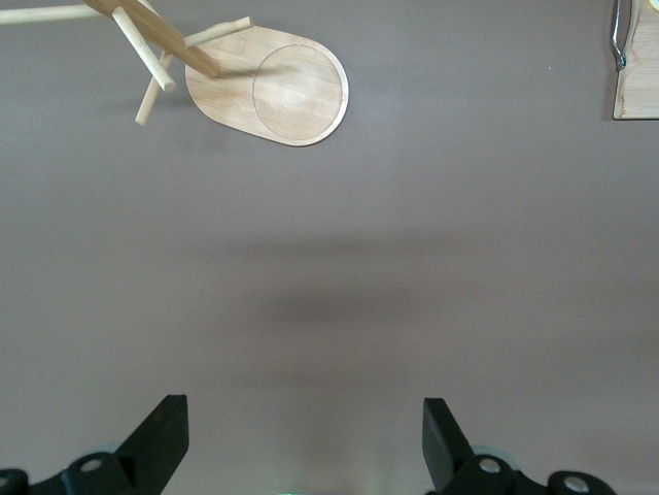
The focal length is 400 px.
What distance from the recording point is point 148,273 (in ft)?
1.951

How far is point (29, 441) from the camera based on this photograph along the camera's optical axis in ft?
2.204

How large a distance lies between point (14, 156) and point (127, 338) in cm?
30.5

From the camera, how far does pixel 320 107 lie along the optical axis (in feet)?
1.738

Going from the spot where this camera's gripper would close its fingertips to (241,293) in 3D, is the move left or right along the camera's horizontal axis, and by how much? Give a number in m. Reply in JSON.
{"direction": "left", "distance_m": 0.126}

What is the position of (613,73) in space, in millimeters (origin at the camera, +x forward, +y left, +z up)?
(514, -364, 231)

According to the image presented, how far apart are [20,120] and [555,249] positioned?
0.773 m

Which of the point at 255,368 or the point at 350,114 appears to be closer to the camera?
the point at 350,114

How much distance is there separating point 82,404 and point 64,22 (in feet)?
1.872

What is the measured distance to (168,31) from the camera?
37.6 centimetres

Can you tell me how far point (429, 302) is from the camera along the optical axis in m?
0.595

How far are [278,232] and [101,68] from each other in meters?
0.320

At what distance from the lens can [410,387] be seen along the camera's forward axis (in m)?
0.630

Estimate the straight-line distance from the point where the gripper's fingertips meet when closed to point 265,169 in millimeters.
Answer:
436

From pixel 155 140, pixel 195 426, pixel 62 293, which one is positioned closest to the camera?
pixel 155 140

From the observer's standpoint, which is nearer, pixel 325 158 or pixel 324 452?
pixel 325 158

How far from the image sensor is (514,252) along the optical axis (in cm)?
57.4

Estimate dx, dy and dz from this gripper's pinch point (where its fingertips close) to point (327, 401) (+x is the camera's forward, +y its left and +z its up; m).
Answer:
(0.476, -0.003, -0.178)

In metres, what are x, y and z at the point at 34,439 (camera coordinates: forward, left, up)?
(0.671, 0.504, -0.318)

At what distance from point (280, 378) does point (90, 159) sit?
427 mm

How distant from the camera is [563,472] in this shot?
0.101m

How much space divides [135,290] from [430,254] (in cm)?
44.5

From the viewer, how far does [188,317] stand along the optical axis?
61.0cm

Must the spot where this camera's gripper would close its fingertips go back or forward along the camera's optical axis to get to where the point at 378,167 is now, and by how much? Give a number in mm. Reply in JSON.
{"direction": "forward", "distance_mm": 386}

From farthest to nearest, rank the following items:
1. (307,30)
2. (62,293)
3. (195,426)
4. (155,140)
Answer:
1. (195,426)
2. (62,293)
3. (155,140)
4. (307,30)

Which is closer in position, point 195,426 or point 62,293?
point 62,293

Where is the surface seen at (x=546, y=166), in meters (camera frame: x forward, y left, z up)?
(0.544, -0.293, 0.117)
